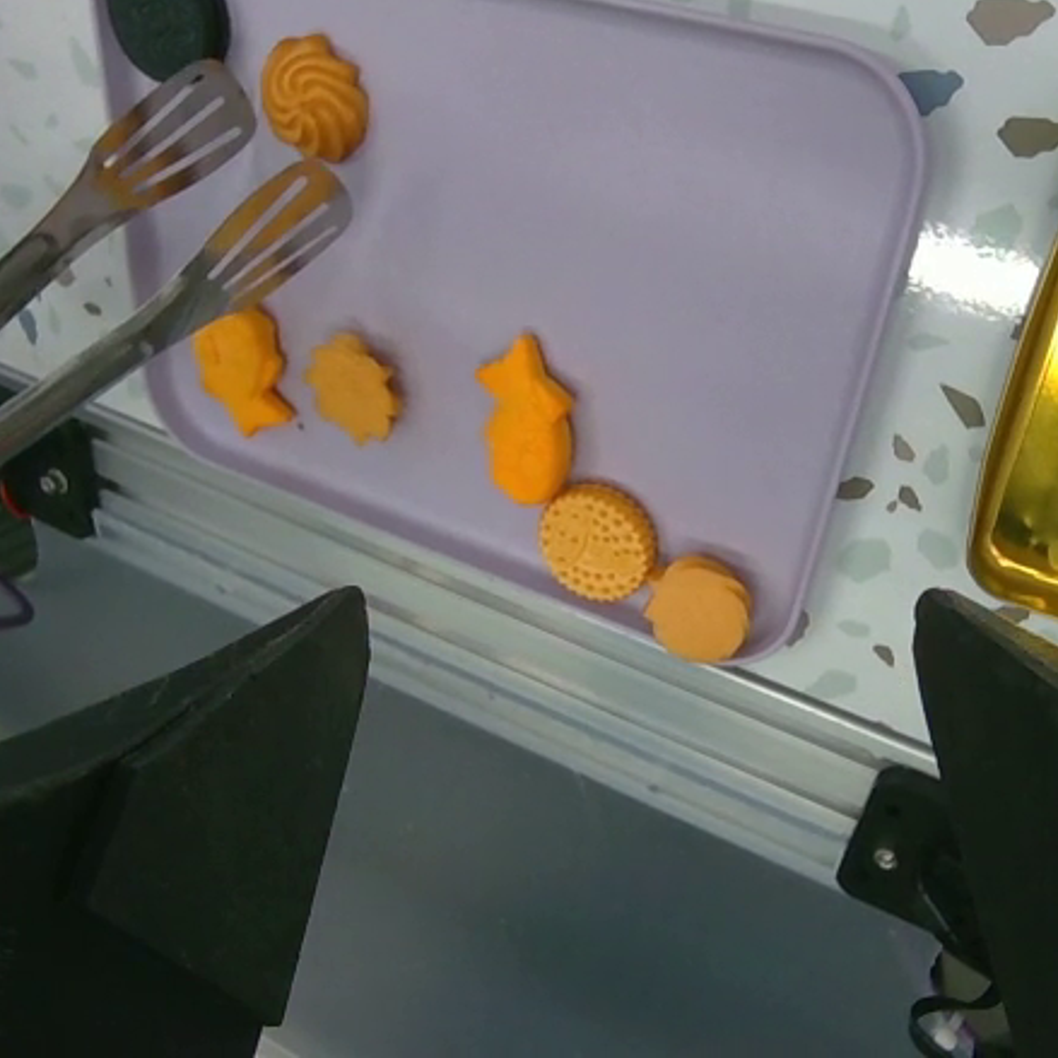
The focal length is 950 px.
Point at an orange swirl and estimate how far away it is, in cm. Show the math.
Location: (316, 100)
Edge pixels: (271, 55), (359, 143)
Apparent size = √((359 − 271)² + (143 − 55)²) = 124 px
Real size ≈ 4.1 cm
Distance from the camera = focal length × real size ÷ apparent size = 950 × 4.1 ÷ 124 = 31.4 cm
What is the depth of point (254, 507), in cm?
44.9
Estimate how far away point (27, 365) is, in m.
0.473
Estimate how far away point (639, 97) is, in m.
0.291
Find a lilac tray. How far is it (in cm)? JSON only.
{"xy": [673, 191], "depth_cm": 30.0}
